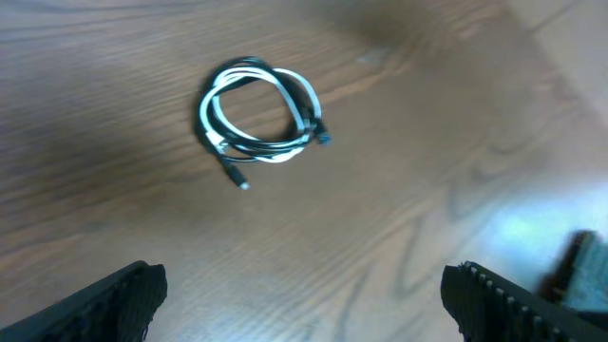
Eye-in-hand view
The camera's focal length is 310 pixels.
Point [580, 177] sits 57.9 centimeters from the camera.
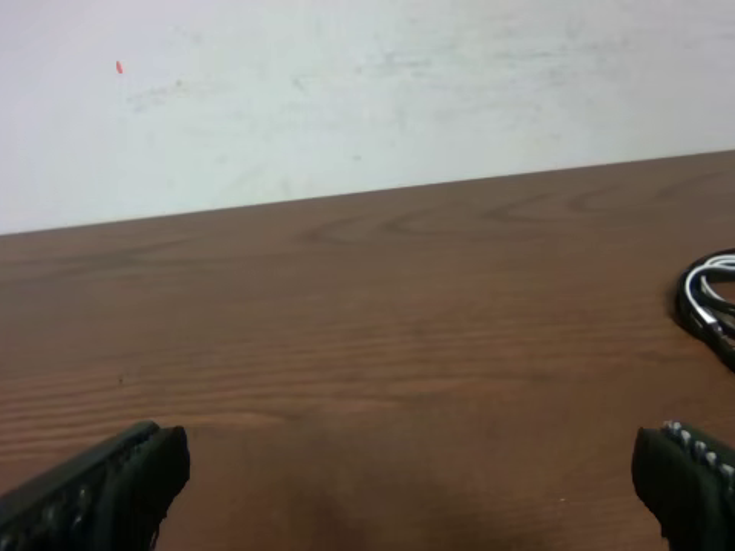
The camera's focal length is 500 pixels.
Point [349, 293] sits 43.2 centimeters from the camera.
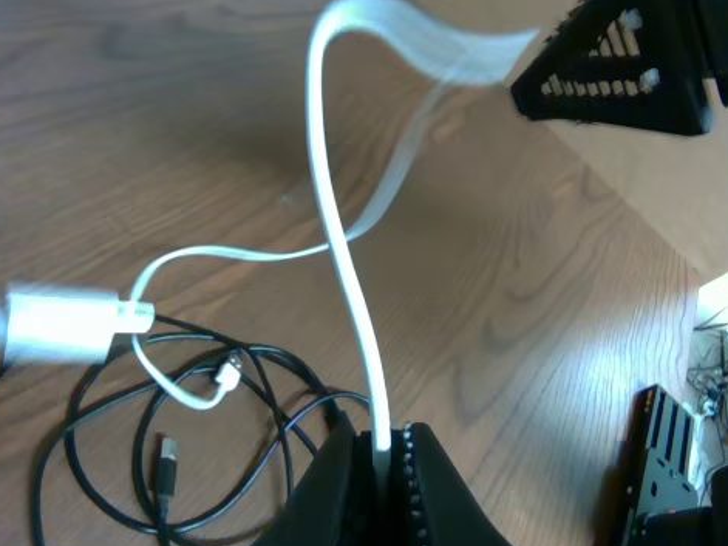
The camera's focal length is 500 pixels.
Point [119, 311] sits 35.5 centimeters from the camera.
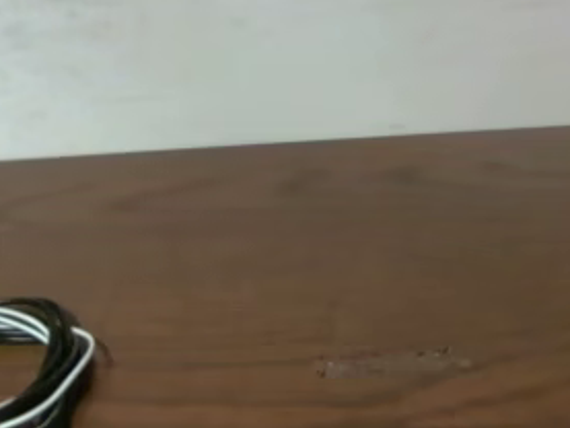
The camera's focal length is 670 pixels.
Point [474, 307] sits 39.3 centimeters from the camera.
